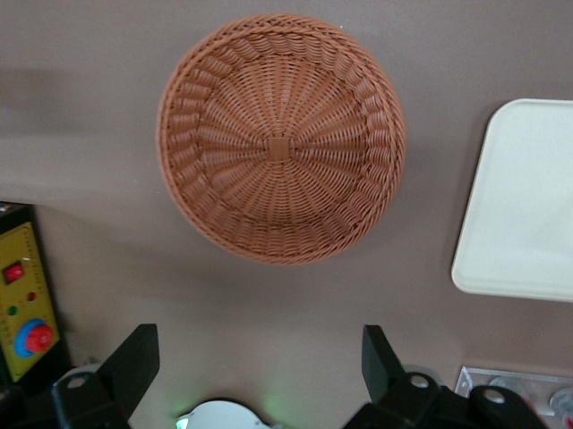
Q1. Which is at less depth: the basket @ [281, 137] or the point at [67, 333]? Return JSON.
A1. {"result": "basket @ [281, 137]"}

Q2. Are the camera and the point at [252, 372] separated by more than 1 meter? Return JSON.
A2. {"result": false}

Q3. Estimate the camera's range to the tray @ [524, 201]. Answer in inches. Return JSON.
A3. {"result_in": 17.7}

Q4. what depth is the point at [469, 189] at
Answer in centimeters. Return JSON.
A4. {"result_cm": 45.2}

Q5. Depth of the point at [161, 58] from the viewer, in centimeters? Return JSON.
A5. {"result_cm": 43.0}

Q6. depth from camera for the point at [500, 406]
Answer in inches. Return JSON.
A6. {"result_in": 3.6}

